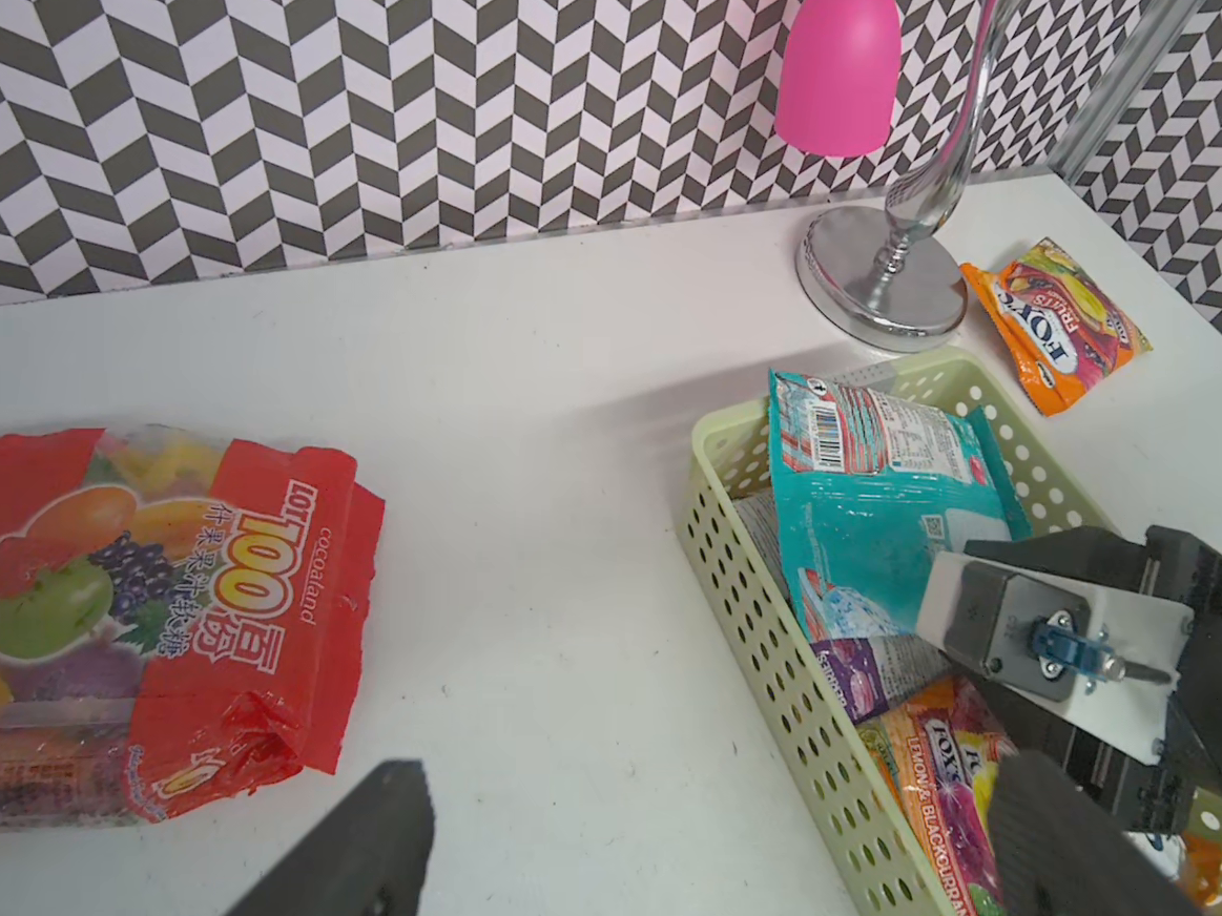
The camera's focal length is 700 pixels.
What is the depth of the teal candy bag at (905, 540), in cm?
36.5
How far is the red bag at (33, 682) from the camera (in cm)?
28.5
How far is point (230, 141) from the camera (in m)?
0.412
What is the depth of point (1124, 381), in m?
0.620
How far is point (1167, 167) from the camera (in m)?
0.799
